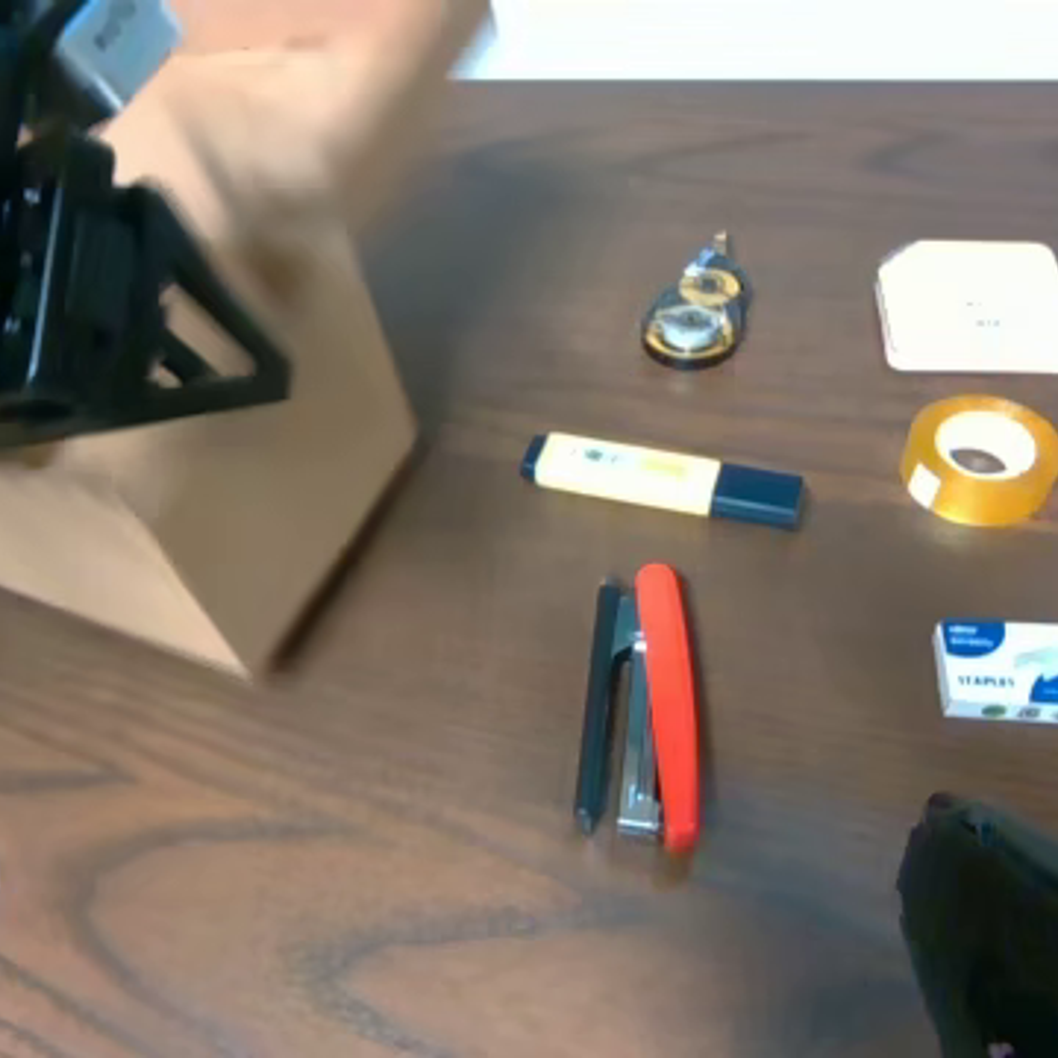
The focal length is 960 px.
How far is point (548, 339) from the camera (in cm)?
48.3
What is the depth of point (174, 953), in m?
0.320
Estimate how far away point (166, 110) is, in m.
0.325
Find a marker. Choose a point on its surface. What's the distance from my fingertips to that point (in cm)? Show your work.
Where the fingertips would meet: at (430, 875), depth ≈ 9.5 cm
Marker: at (697, 486), depth ≈ 38.9 cm
Ahead = object depth − fingertip depth = 38.9 − 9.5 = 29.4 cm
Right of the fingertips ≈ 10.8 cm
Down from the fingertips ≈ -5.0 cm
Total distance = √(ahead² + right² + down²) = √(29.4² + 10.8² + (-5.0)²) = 31.7 cm
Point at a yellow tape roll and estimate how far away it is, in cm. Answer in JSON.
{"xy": [985, 456], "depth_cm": 37.3}
